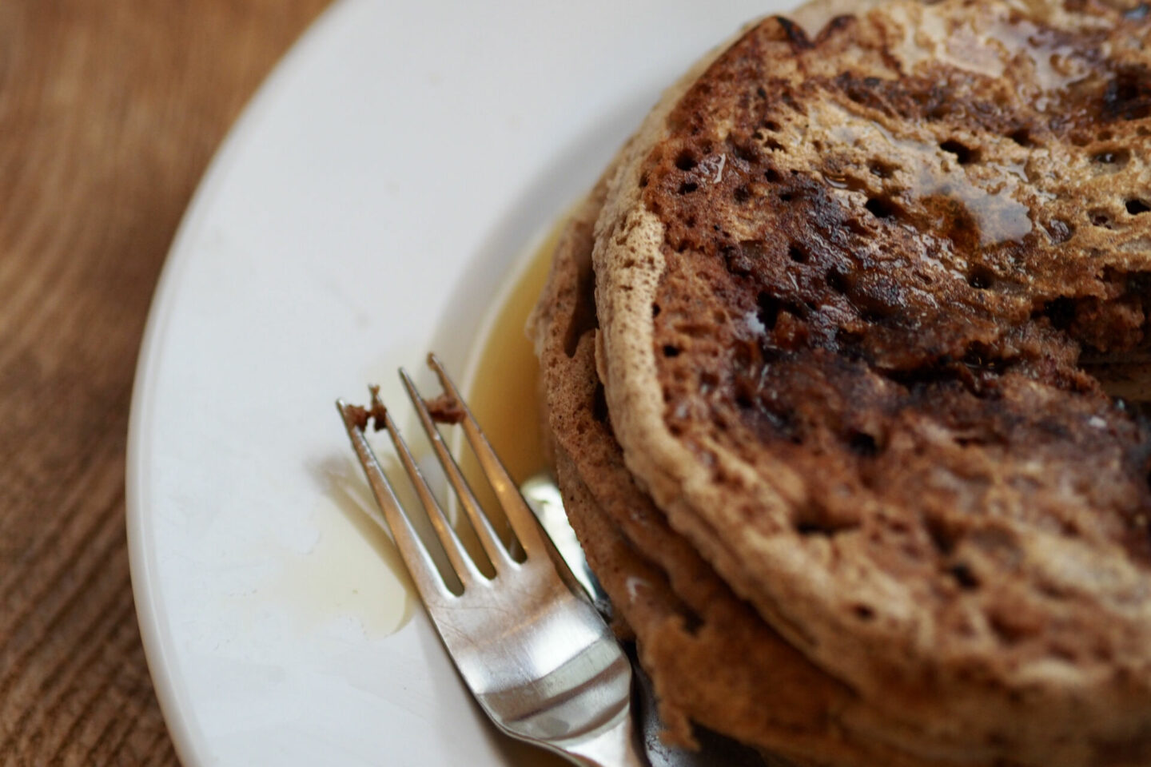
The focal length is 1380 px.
distance camera to the fork tine at pixel (495, 469) - 0.267 meters
spatial distance the fork tine at pixel (495, 469) to the point at (504, 338) - 0.044 meters
depth gap the point at (504, 338) vs the point at (809, 397) - 0.073 meters
the point at (971, 365) z distance from camera - 0.240 meters
camera range to the point at (8, 530) - 0.275 meters
